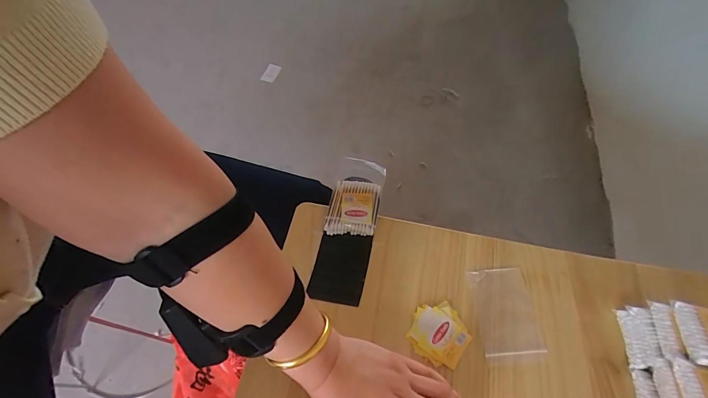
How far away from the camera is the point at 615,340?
37.5cm

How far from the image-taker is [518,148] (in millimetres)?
1066

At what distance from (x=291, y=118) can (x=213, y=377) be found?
871 mm

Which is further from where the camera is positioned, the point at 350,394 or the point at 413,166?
the point at 413,166

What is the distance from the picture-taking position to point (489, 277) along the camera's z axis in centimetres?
41.2

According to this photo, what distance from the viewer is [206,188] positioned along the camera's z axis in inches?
7.70

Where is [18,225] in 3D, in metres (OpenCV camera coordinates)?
(-0.195, 0.015, 0.201)

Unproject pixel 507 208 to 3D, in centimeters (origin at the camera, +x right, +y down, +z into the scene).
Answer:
(46.6, 3.0, 104.8)

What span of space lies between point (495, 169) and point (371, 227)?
77.2cm

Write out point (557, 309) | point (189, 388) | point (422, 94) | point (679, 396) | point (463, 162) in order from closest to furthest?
point (679, 396) → point (557, 309) → point (189, 388) → point (463, 162) → point (422, 94)

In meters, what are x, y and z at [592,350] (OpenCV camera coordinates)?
(0.256, 0.163, 0.370)

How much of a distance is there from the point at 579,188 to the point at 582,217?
0.301 ft

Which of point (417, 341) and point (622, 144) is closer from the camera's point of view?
point (417, 341)

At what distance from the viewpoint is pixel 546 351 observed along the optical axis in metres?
0.370

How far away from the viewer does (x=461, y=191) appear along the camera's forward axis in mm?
1086

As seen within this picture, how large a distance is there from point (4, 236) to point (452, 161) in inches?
41.16

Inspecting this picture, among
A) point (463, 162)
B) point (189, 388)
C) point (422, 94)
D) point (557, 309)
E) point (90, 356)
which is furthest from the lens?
point (422, 94)

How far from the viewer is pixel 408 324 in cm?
38.4

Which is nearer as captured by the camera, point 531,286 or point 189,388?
point 531,286

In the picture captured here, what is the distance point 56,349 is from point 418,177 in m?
0.917

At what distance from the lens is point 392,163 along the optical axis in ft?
3.633

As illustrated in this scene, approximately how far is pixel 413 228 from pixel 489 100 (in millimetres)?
976

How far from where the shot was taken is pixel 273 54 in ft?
4.268
